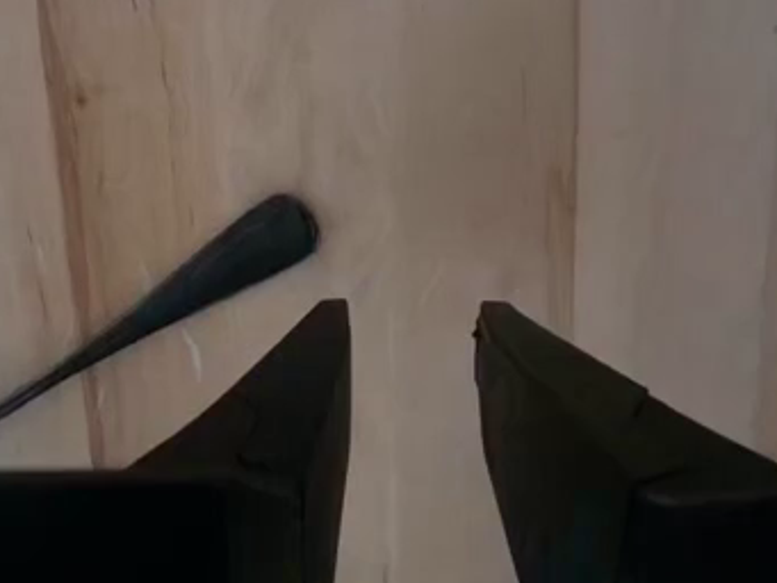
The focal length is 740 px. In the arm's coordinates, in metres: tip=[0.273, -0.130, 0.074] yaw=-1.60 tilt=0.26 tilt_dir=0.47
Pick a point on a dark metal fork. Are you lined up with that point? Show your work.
Dark metal fork: pixel (119, 340)
Spot straight below the gripper: (442, 247)
Offset right in the image ≈ -0.090 m
Offset up in the image ≈ -0.029 m
Image right, in the arm's axes = (cos(yaw), sin(yaw)) = (cos(-1.60), sin(-1.60)) = (-0.029, -1.000)
Image up, in the arm's axes = (-sin(yaw), cos(yaw)) = (1.000, -0.029)
Move = offset right × image right + offset up × image up = -0.090 × (-0.029, -1.000) + (-0.029) × (1.000, -0.029) = (-0.026, 0.091) m
Target = tip + move = (0.273, -0.130) + (-0.026, 0.091) = (0.247, -0.039) m
Distance to move = √((-0.026)² + 0.091²) = 0.095 m
Lined up (within 0.02 m)? 0.095 ≥ 0.02, so no
